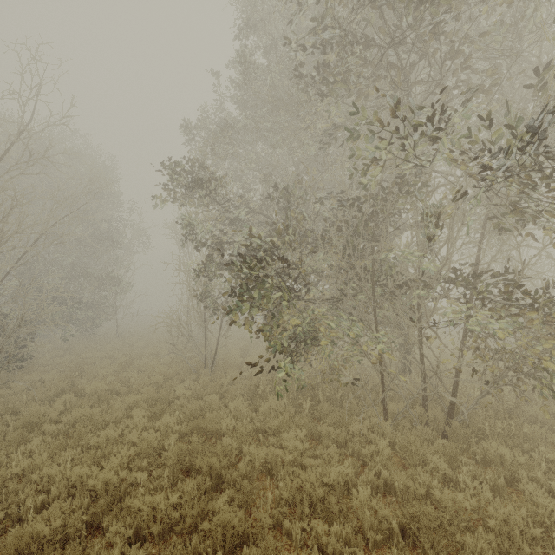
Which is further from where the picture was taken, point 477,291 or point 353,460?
point 477,291

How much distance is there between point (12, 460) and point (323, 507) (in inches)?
262

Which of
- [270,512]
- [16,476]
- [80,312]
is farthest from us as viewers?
[80,312]

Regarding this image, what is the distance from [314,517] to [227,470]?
1.82 m

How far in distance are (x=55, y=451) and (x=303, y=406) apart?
18.9 ft

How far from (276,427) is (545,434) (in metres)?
5.78

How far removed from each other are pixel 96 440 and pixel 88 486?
1.19m

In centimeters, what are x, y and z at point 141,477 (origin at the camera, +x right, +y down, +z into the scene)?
(-251, 369, 512)

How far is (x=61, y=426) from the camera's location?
738 centimetres

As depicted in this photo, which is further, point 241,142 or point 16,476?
point 241,142

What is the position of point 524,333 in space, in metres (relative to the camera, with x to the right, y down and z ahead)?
(4.84, 1.10, 5.45)

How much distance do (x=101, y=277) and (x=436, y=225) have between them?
22138 mm

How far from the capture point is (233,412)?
758cm

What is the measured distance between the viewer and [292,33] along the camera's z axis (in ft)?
17.8

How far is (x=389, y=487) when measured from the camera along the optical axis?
498 cm

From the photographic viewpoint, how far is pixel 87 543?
4.18m

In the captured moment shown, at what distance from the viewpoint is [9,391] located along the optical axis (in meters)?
9.86

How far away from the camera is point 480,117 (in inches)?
157

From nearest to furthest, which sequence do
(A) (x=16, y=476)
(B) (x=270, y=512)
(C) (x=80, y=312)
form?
(B) (x=270, y=512) → (A) (x=16, y=476) → (C) (x=80, y=312)

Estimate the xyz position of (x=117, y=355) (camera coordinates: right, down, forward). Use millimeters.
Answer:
(-9036, 4432, 15672)

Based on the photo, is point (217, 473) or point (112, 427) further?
point (112, 427)

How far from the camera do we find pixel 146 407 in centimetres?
773

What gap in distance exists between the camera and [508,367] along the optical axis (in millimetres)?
5461
